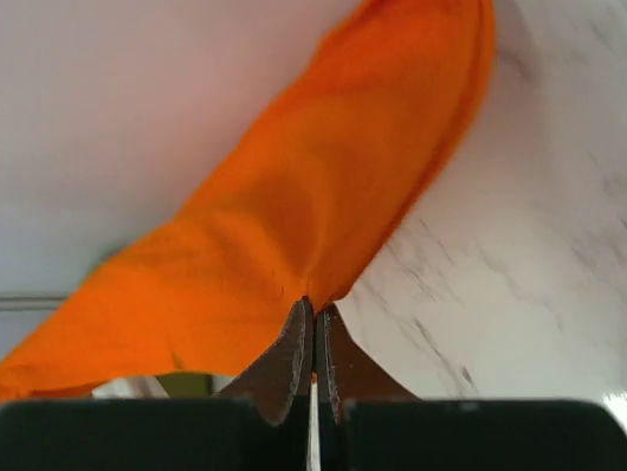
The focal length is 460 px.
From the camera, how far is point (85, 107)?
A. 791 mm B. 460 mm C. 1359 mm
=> B. 460 mm
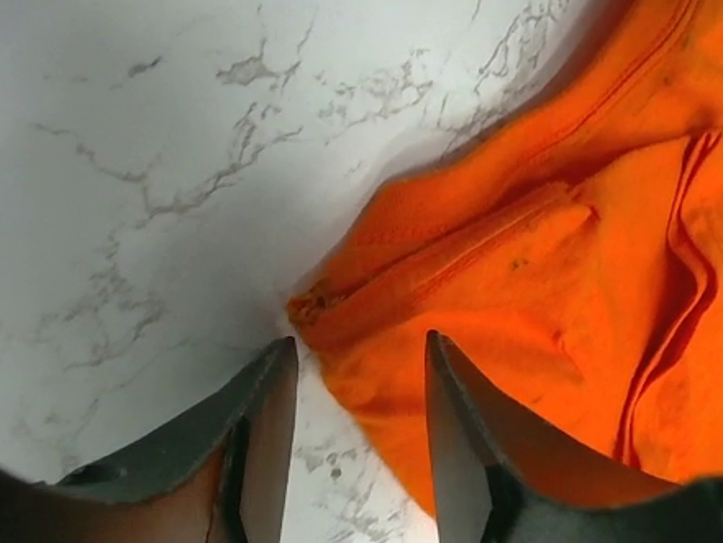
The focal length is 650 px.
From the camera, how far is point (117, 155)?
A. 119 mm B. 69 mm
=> A. 119 mm
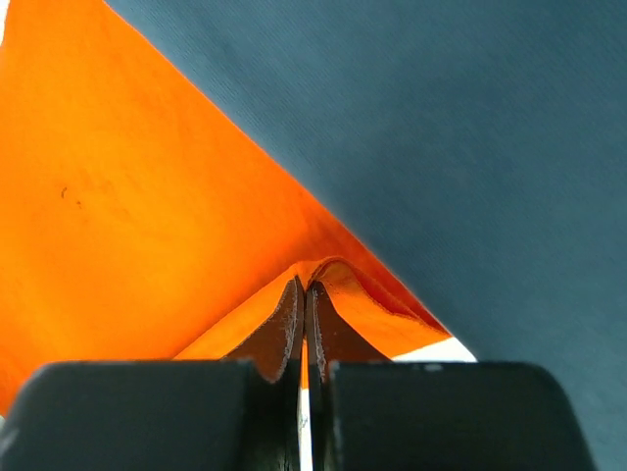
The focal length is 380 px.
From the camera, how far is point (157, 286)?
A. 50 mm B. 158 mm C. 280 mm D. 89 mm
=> C. 280 mm
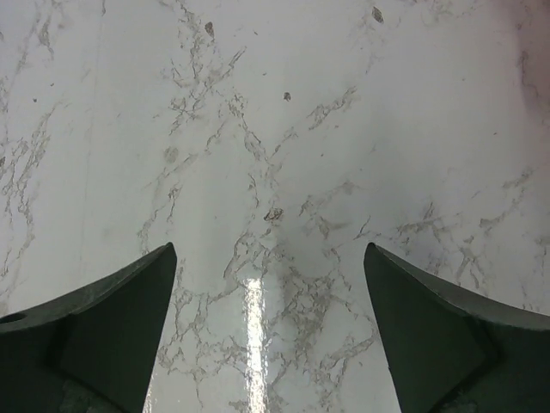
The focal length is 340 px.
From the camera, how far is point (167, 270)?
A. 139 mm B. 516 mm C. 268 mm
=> A. 139 mm
